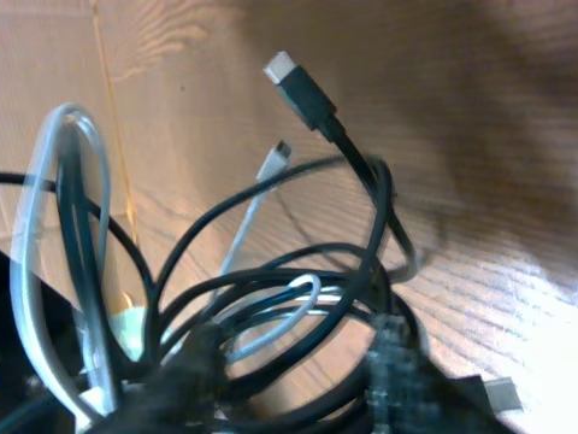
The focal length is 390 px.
* **measured depth of pixel <475, 77>:** 13.9 cm
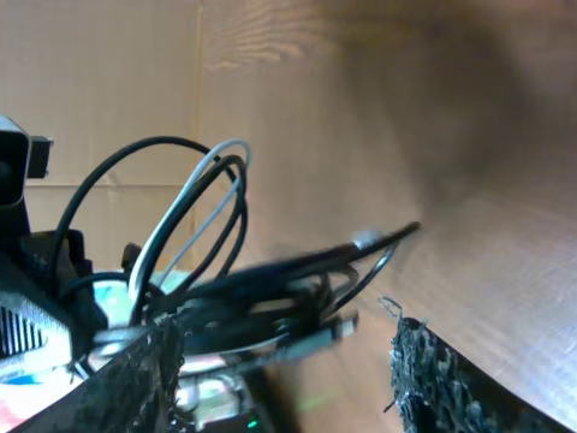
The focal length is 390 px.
* **measured depth of pixel <25, 153>:** 19.1 cm
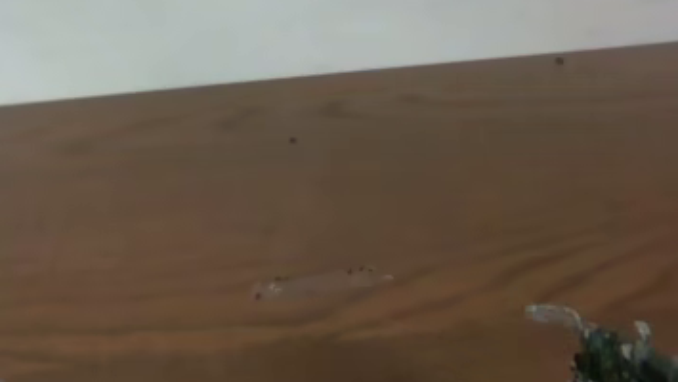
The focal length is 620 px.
* **measured depth of pixel <268, 153>:** 48.1 cm
